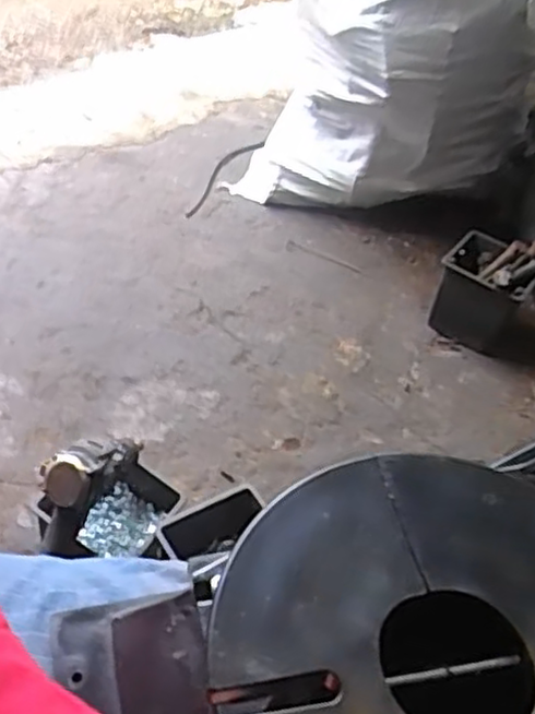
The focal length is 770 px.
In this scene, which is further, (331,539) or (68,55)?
(68,55)

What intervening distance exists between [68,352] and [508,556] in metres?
1.02

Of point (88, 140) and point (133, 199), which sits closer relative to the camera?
point (133, 199)

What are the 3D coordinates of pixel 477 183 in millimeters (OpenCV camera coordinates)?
(393, -335, 1522)

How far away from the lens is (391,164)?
4.690 feet

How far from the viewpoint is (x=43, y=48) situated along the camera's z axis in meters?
2.14

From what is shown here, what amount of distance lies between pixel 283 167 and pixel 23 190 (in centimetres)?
50.2

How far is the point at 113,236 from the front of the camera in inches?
54.03

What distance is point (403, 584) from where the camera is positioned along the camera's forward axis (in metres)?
0.21

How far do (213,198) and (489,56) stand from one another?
0.54 meters

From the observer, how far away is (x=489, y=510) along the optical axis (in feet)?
0.76

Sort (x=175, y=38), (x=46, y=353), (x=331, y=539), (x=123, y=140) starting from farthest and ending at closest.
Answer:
(x=175, y=38), (x=123, y=140), (x=46, y=353), (x=331, y=539)

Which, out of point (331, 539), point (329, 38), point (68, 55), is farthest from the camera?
point (68, 55)

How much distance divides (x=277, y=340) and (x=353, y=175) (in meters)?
0.40

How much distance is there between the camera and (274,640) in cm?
19.8

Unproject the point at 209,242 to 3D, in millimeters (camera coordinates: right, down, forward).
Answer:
(-110, -211, 1401)

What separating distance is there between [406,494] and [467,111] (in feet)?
4.18

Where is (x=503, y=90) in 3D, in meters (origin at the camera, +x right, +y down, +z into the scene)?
(0.415, -0.481, 1.421)

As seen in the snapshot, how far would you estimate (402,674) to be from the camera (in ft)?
0.67

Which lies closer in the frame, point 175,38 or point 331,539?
point 331,539

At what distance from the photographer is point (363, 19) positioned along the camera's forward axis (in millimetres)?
1236

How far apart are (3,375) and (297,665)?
98.1cm

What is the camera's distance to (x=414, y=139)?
1377mm
